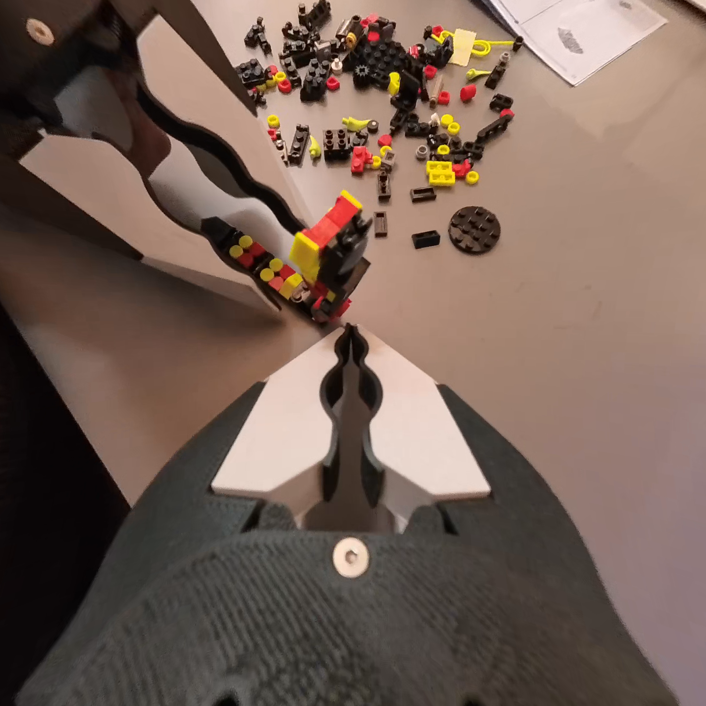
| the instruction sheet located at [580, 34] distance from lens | 22.3 cm |
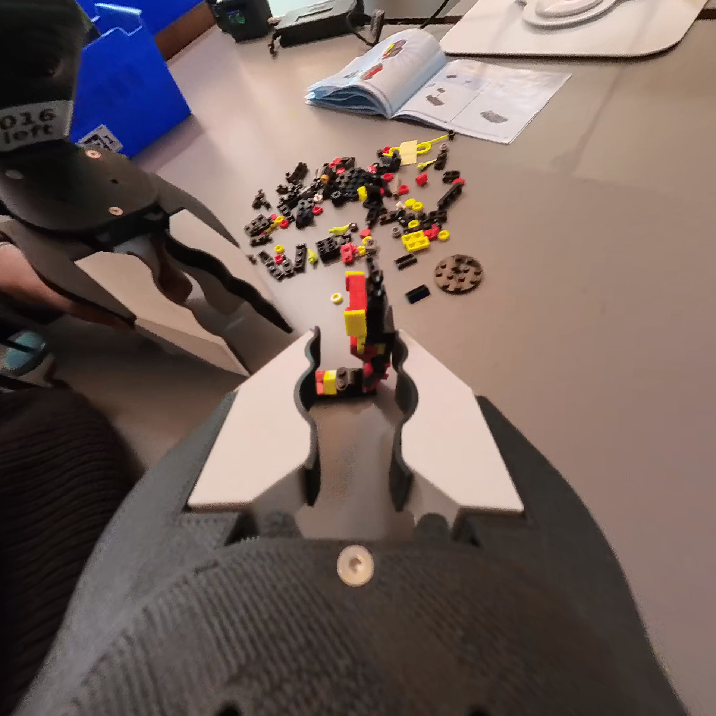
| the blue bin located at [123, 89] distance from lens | 38.4 cm |
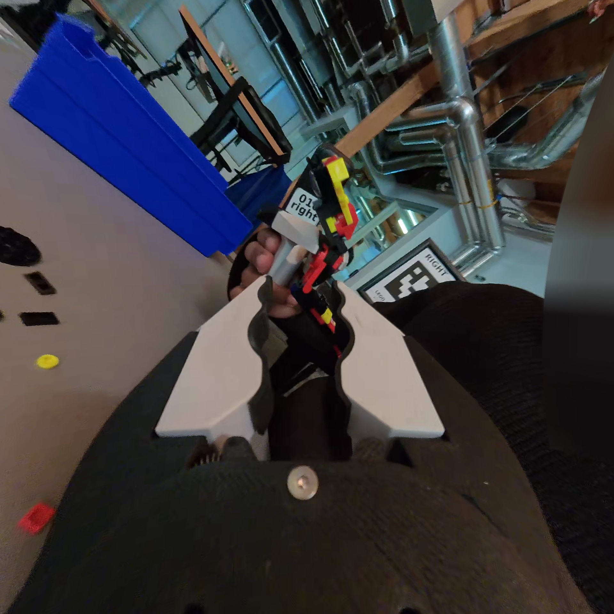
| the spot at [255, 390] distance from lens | 7.3 cm |
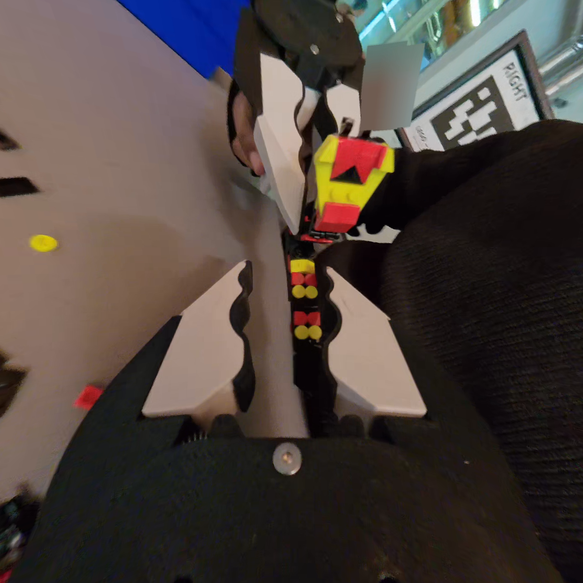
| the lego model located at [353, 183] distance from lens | 9.9 cm |
